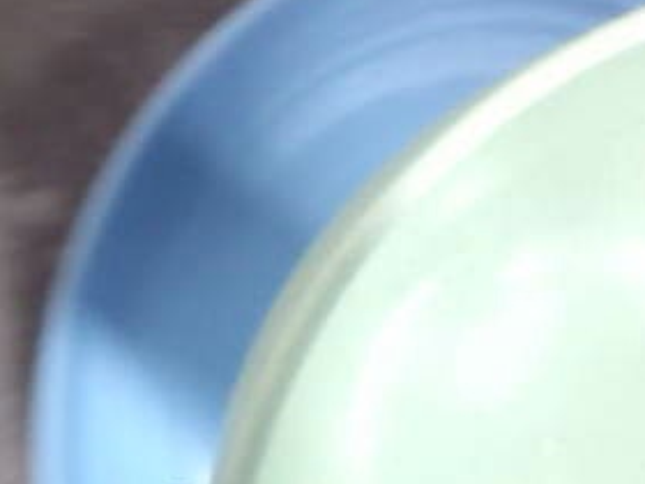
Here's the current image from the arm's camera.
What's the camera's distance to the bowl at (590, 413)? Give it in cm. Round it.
approx. 17 cm
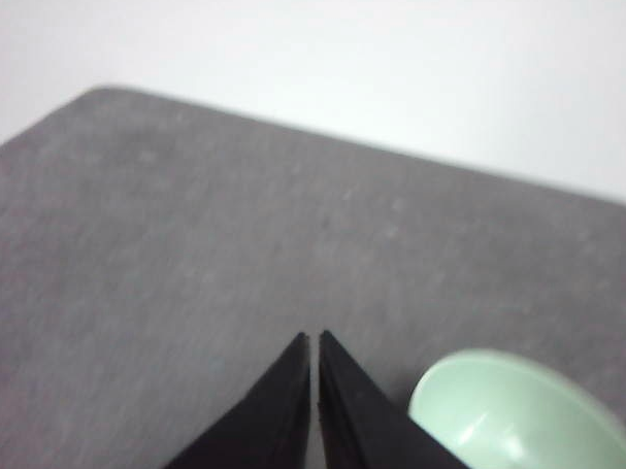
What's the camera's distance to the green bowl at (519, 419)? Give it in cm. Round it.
approx. 30 cm
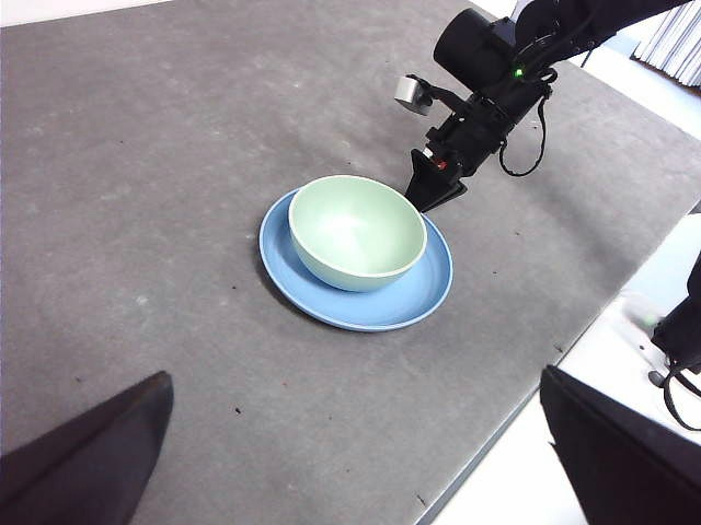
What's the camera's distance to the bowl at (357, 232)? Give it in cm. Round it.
approx. 55 cm
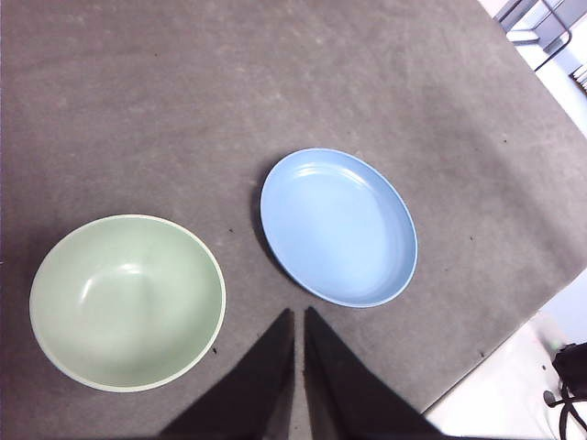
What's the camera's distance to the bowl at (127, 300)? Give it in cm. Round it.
approx. 36 cm
